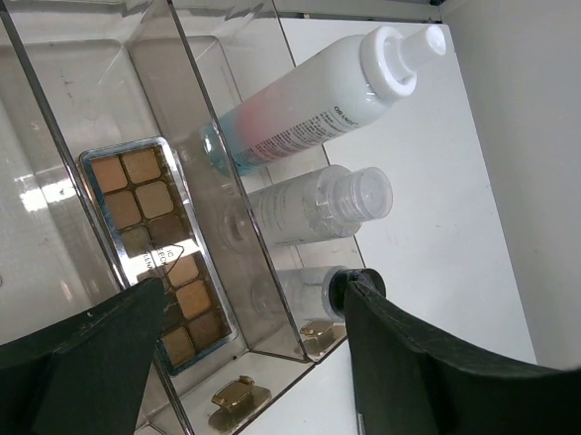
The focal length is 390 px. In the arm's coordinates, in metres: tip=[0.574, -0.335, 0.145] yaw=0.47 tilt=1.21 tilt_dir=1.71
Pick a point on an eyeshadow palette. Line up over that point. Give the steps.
Eyeshadow palette: at (135, 180)
Spot straight below the gripper: (139, 300)
Offset right in the image ≈ -0.016 m
Offset up in the image ≈ 0.065 m
Image right, in the arm's axes = (cos(yaw), sin(yaw)) = (cos(0.47), sin(0.47)) = (0.892, 0.453)
Image up, in the arm's axes = (-sin(yaw), cos(yaw)) = (-0.453, 0.892)
Move = offset right · image right + offset up · image up = -0.016 · (0.892, 0.453) + 0.065 · (-0.453, 0.892) = (-0.044, 0.051) m
Target = tip + move = (0.574, -0.335) + (-0.044, 0.051) = (0.530, -0.284) m
Distance to move = √((-0.044)² + 0.051²) = 0.067 m
Lined up to begin with (within 0.02 m)? 0.067 ≥ 0.02, so no
